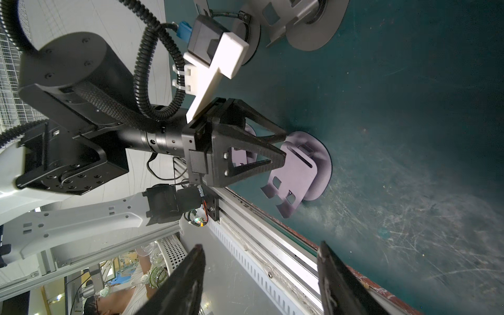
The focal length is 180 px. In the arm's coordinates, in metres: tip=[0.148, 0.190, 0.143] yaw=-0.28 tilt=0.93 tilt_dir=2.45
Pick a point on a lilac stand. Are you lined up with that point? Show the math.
Lilac stand: at (298, 182)
Going straight down, the gripper lands at: (369, 195)
Error right in the picture ≈ -0.076 m
Error up in the picture ≈ -0.001 m
Picture right, in the arm's axes = (cos(yaw), sin(yaw)) = (cos(-0.28), sin(-0.28)) = (0.961, -0.276)
Picture up, in the arm's axes = (-sin(yaw), cos(yaw)) = (0.276, 0.961)
Move = error right * picture right + error up * picture up = -0.076 * (0.961, -0.276) + (-0.001) * (0.276, 0.961) = (-0.073, 0.020) m
Target = tip + move = (0.148, 0.190) + (-0.073, 0.020) = (0.075, 0.210) m
Distance to move = sqrt((-0.073)^2 + 0.020^2) = 0.076 m
Lined up (within 0.02 m)? 0.076 >= 0.02, so no
